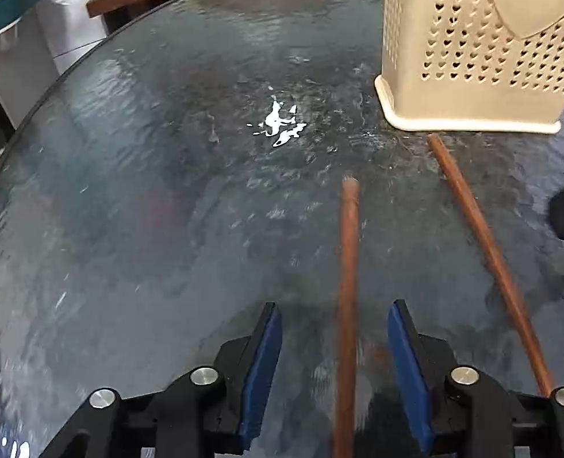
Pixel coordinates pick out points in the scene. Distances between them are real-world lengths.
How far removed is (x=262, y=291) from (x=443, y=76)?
0.474 feet

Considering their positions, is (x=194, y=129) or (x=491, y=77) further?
(x=194, y=129)

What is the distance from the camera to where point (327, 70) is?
0.246 meters

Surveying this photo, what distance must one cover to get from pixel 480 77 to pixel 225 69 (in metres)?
0.190

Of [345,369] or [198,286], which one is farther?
[198,286]

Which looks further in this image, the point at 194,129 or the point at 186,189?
the point at 194,129

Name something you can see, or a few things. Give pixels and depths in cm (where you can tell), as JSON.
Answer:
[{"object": "beige perforated utensil caddy", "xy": [499, 22], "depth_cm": 12.9}, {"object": "round glass table", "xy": [137, 177]}]

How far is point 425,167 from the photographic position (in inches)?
7.07

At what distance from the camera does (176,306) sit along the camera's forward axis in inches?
5.89

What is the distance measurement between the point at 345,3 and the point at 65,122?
0.315m

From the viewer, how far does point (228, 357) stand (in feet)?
0.307

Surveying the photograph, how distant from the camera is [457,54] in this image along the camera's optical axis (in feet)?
0.503

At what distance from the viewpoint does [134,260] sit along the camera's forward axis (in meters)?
0.166

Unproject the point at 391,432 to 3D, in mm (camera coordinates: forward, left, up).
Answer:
(109, -37, -75)

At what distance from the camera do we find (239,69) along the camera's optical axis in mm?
259

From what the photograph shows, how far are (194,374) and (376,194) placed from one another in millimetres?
127

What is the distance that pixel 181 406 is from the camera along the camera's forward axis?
70 mm

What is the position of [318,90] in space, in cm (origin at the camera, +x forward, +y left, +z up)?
(23.0, -2.3, 9.6)
